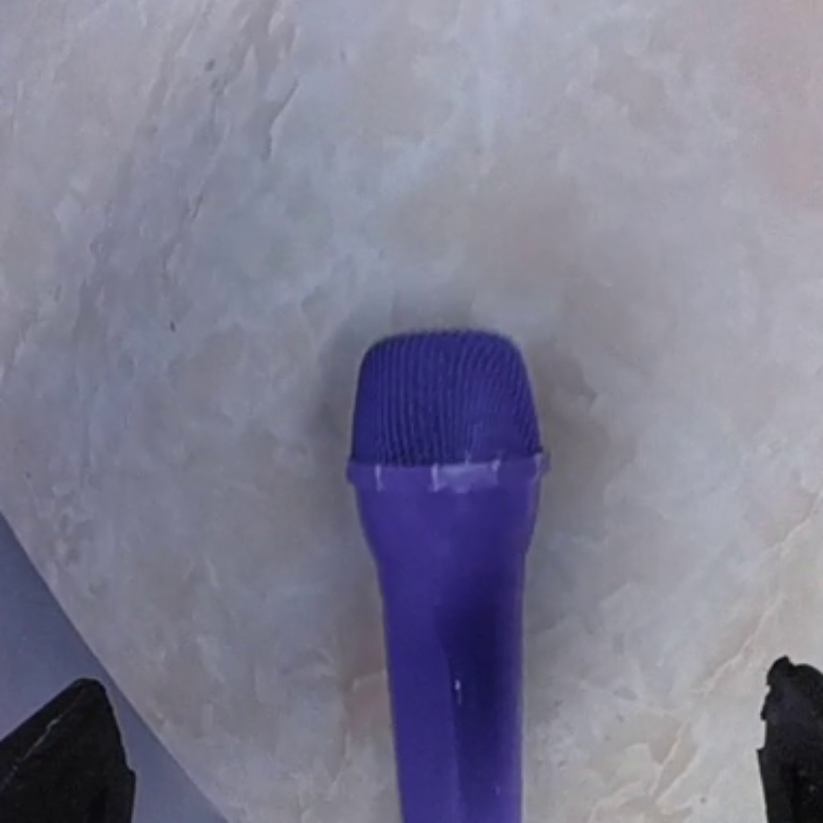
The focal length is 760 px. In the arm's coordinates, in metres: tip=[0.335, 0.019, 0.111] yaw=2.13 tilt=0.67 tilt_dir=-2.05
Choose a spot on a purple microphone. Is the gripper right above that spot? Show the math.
Purple microphone: at (447, 464)
Spot straight below the gripper: (592, 575)
Offset right in the image ≈ -0.023 m
Offset up in the image ≈ 0.033 m
Image right, in the arm's axes = (cos(yaw), sin(yaw)) = (cos(2.13), sin(2.13)) = (-0.531, 0.848)
Image up, in the arm's axes = (-sin(yaw), cos(yaw)) = (-0.848, -0.531)
Move = offset right × image right + offset up × image up = -0.023 × (-0.531, 0.848) + 0.033 × (-0.848, -0.531) = (-0.016, -0.037) m
Target = tip + move = (0.335, 0.019) + (-0.016, -0.037) = (0.319, -0.018) m
Distance to move = √((-0.016)² + (-0.037)²) = 0.040 m
Lined up (within 0.02 m)? 0.040 ≥ 0.02, so no
